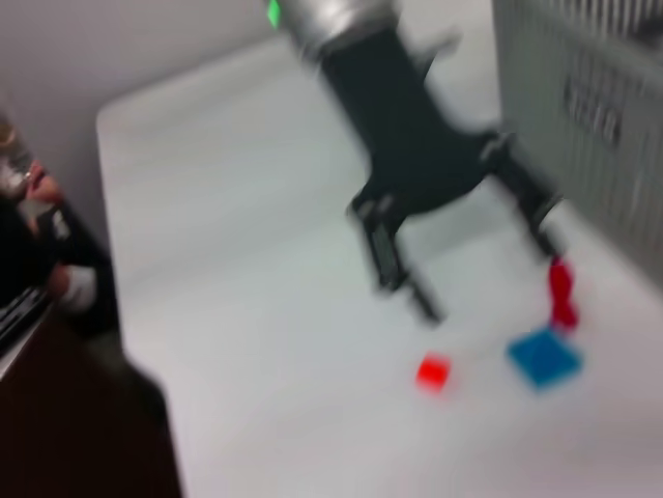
### Suppose the small red block located at (434,369) stays put and the blue block located at (544,358) gets nudged toward it. Seen from the camera, does the blue block located at (544,358) slide right or left?
a) right
b) left
b) left

### Is the blue block located at (544,358)'s center x pixel coordinate greater than the small red block located at (434,369)'s?
a) no
b) yes
b) yes

